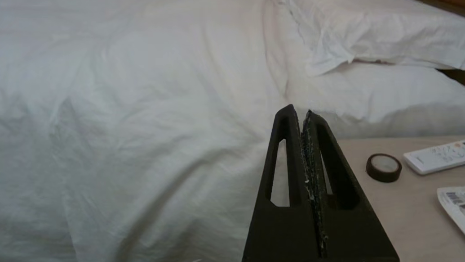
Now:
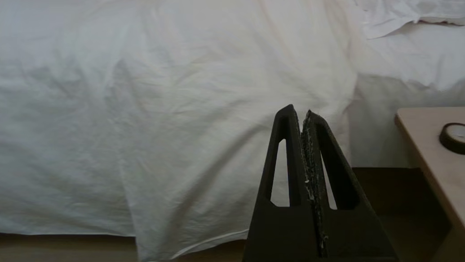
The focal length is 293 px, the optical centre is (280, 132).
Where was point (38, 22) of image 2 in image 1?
out of view
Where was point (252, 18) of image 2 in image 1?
[197, 59]
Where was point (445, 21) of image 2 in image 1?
[378, 60]
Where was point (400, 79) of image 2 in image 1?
[335, 113]
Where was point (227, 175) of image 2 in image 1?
[171, 208]
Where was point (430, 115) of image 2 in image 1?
[361, 146]
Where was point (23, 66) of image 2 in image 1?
out of view
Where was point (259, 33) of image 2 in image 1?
[203, 74]
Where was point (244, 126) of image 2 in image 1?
[187, 160]
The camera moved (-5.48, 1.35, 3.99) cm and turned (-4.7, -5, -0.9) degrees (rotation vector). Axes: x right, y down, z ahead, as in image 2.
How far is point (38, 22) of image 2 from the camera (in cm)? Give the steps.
In image 1: out of view, so can't triangulate
Estimated depth ≈ 55.3 cm
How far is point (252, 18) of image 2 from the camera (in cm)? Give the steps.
In image 1: (197, 59)
Lens distortion: small
Without the rotation = (197, 59) rotated by (4.7, 5, 0.9) degrees = (224, 34)
Disparity in x = 224 - 252 = -28 px
Pixels from centre = 224 - 280 = -56 px
Depth = (focal length * move right - pixels from centre * move ahead) / disparity = (293 * (-5.48) - (-56) * 3.99) / (-28) = (-1605.64 - (-223.44)) / (-28) = -1382.2 / (-28) = 49.4 cm
